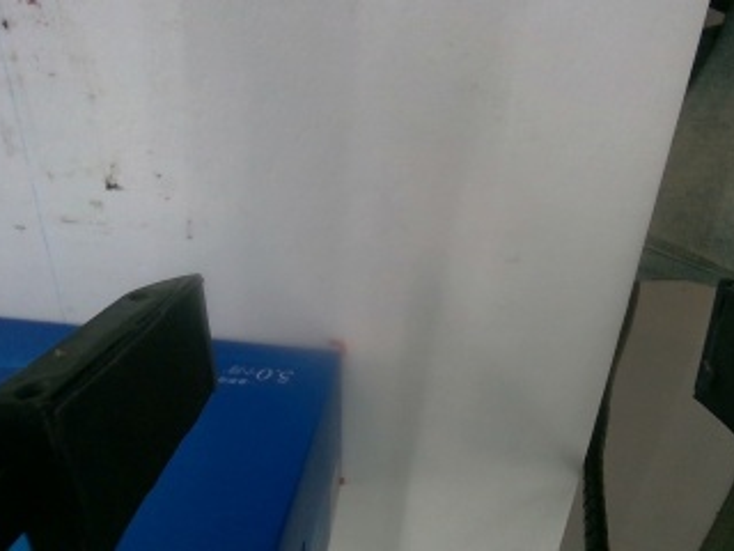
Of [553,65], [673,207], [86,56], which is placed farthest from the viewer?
[673,207]

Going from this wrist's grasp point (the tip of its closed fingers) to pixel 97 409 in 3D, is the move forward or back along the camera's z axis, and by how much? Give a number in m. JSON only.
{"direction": "back", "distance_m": 0.047}

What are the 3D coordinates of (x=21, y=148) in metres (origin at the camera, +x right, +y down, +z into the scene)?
(-0.162, -0.060, 0.247)

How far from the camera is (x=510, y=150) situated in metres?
0.220

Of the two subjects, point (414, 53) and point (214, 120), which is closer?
point (414, 53)

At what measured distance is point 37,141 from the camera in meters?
0.244

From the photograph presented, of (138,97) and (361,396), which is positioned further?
(361,396)

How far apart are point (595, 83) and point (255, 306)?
7.59 inches

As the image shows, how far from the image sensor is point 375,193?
23.5cm

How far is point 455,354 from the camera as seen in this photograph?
0.861 feet

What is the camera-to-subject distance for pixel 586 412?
26.8 cm

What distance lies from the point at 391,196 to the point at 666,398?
1.013m

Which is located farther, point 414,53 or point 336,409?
point 336,409

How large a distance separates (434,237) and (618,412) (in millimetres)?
967

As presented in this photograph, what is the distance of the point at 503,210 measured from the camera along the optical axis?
230 millimetres

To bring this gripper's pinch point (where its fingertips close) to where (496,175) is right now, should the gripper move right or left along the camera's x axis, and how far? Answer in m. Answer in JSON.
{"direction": "right", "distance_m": 0.041}

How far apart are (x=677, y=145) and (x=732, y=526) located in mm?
1226

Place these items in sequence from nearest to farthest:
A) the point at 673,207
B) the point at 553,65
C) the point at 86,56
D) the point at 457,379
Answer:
the point at 553,65 < the point at 86,56 < the point at 457,379 < the point at 673,207

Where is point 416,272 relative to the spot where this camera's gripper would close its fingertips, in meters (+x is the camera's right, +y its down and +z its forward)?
(0.007, -0.009, 0.135)

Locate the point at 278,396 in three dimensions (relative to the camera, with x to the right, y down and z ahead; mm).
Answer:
(-40, 55, 233)

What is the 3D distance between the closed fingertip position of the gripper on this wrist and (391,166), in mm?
130

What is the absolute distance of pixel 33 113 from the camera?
0.786 ft

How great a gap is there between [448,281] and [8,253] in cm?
22.7

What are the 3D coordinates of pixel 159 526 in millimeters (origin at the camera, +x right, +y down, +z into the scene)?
(-68, 83, 168)

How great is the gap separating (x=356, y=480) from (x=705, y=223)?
0.943 feet

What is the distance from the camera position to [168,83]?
0.744ft

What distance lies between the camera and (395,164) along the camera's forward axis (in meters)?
0.228
